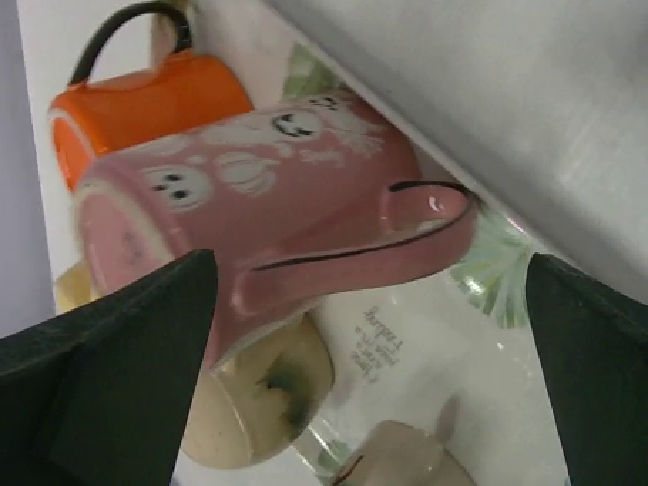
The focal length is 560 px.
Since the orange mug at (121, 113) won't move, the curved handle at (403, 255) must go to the left in the image to meet it.
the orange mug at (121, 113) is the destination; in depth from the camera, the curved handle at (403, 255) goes farther
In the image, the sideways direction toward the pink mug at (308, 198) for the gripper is left.
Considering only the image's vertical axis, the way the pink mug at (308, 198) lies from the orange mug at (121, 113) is down.
